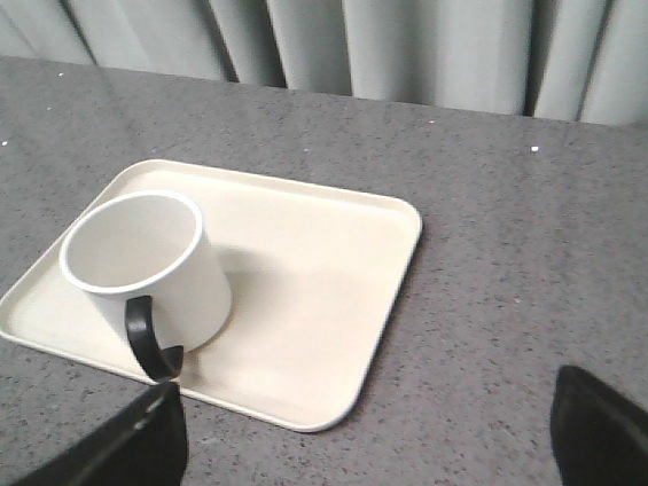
Sideways move to line up with the mug seen at (139,252), please.
A. left by 175 mm B. right by 175 mm
Answer: A
After a 800 mm push forward along its pointing axis, is the end effector still shy of the mug seen at (139,252)?
A. Yes B. No
Answer: B
